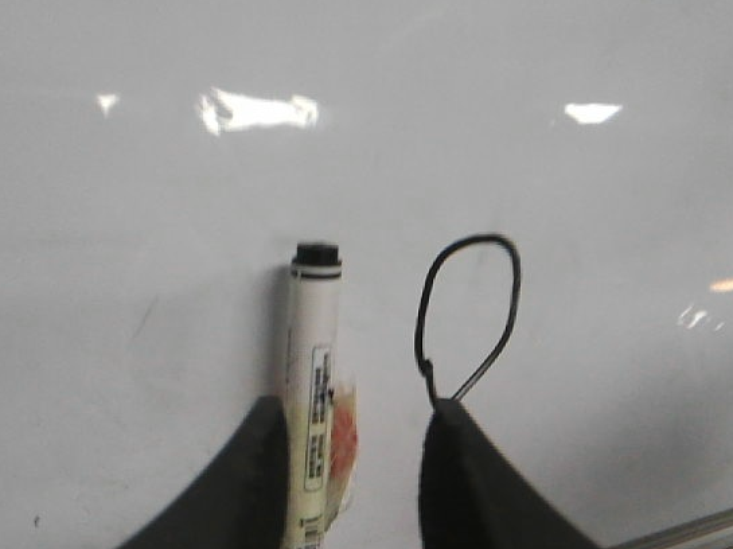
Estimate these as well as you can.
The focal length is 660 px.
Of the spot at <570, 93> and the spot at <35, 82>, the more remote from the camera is the spot at <570, 93>.
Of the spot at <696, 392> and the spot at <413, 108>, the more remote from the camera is the spot at <696, 392>.
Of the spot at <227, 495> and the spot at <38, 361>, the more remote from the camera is the spot at <38, 361>.
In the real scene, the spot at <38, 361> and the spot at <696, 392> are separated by 27.1 centimetres, point to point.
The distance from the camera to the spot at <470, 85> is 22.5 centimetres.
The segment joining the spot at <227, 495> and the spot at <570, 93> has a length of 20.7 centimetres.
